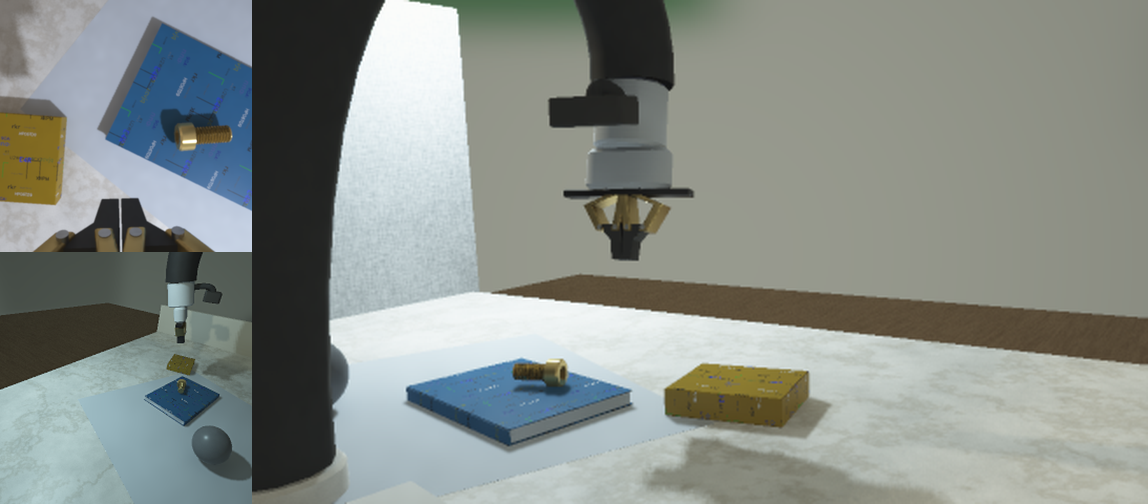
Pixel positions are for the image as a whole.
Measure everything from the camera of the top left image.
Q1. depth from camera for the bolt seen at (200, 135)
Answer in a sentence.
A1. It's about 20.7 cm away.

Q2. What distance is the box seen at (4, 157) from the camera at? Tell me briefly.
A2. Roughly 20.9 cm from the viewpoint.

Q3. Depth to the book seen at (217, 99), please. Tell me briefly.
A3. About 22.5 cm.

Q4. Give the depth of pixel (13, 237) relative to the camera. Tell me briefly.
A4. 23.5 cm, roughly.

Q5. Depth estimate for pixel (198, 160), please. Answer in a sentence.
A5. Pixel (198, 160) sits about 22.6 cm away.

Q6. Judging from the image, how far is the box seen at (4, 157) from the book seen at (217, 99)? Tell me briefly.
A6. Approximately 20.2 cm.

